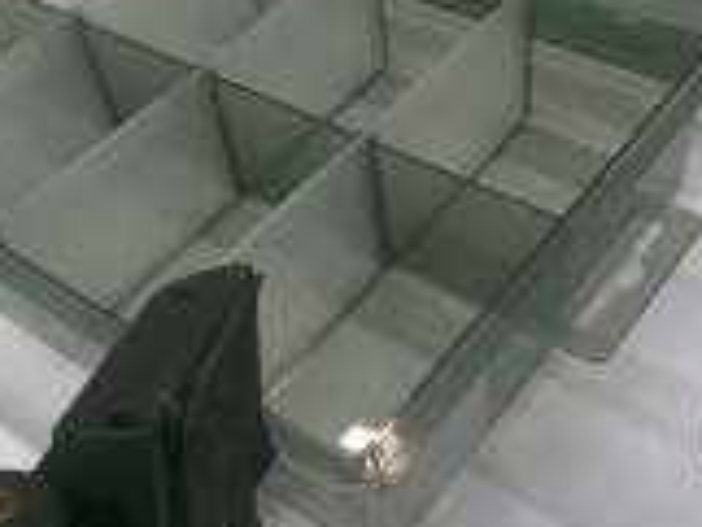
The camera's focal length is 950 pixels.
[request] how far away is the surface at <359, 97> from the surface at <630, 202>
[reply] 10.9 cm
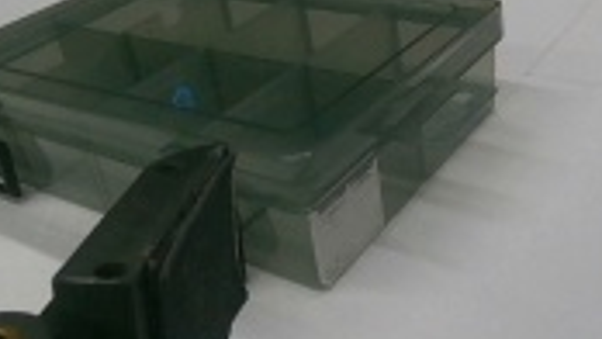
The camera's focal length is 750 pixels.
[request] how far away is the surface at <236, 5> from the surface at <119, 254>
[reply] 30.0 cm
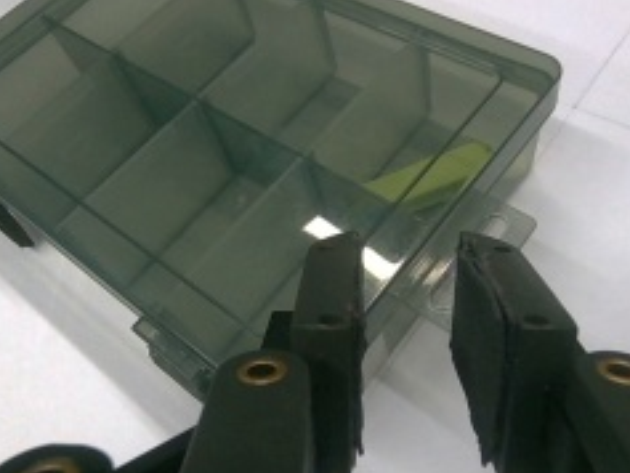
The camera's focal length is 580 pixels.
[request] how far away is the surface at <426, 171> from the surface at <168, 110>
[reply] 11.3 cm
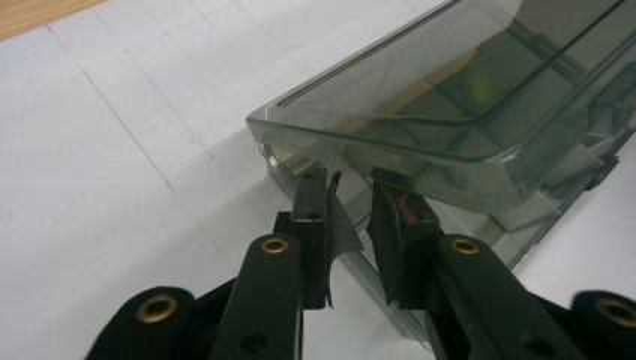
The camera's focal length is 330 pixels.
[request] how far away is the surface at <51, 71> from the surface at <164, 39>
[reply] 7.4 cm
